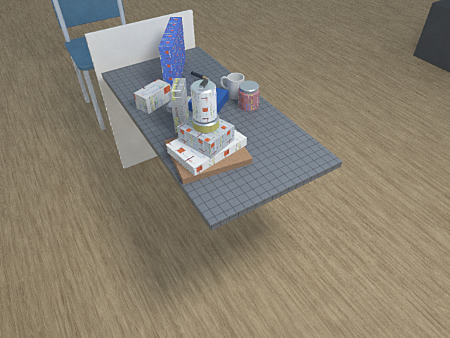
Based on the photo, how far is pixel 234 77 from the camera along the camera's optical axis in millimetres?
1474

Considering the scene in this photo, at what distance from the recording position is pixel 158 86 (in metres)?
1.420

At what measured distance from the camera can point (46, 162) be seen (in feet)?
7.156

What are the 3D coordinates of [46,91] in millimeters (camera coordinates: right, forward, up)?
(-1366, 2760, 588)

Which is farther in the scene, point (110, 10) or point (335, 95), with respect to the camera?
point (335, 95)

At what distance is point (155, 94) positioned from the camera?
4.553 feet

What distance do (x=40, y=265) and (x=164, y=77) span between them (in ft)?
3.391

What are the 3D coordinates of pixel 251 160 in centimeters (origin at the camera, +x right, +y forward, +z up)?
(8.6, 118.3, 2.6)

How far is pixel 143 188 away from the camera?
6.604ft

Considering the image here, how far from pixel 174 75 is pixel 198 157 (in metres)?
0.491

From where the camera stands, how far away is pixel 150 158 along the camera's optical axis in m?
2.190

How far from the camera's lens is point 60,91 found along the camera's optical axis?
9.044ft

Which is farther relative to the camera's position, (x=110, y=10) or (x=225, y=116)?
(x=110, y=10)

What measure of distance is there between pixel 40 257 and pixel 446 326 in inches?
70.15

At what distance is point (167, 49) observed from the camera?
1.389 m

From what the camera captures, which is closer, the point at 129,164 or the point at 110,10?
the point at 129,164

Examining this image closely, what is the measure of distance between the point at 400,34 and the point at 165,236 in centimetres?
300.4

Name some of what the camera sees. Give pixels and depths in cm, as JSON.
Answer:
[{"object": "can", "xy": [204, 101], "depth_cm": 104.8}, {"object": "box", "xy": [207, 140], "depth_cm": 109.9}]
